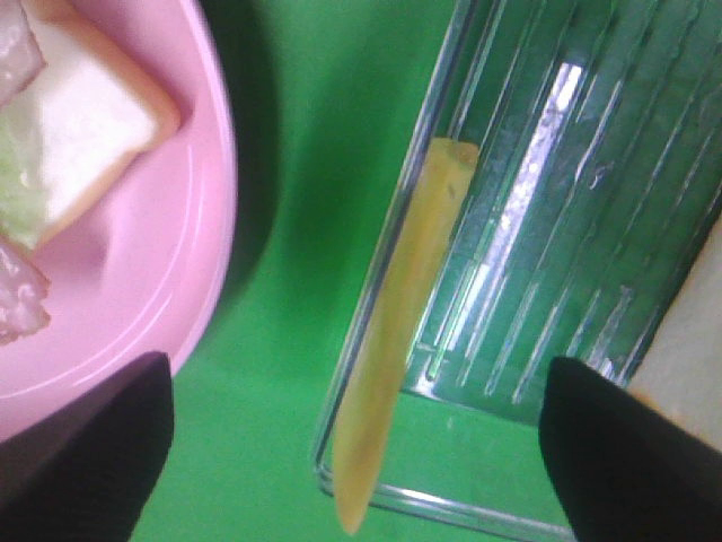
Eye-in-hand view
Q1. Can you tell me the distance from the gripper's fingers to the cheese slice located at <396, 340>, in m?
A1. 0.016 m

